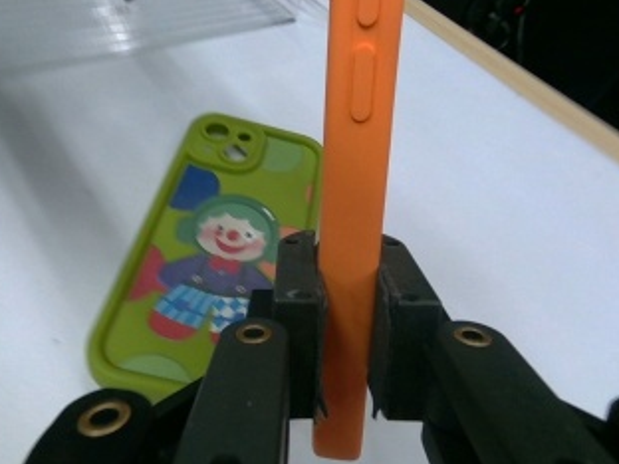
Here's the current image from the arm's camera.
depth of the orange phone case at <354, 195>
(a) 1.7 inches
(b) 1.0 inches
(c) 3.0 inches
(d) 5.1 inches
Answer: c
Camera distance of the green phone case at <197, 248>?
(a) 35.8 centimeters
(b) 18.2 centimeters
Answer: b
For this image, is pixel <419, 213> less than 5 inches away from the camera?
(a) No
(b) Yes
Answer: a
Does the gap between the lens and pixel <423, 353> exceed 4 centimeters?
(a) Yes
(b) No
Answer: a
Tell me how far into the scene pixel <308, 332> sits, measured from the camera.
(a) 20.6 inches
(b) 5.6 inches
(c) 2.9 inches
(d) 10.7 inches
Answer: c
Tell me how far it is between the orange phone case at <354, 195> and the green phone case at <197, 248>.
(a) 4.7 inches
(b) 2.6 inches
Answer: a
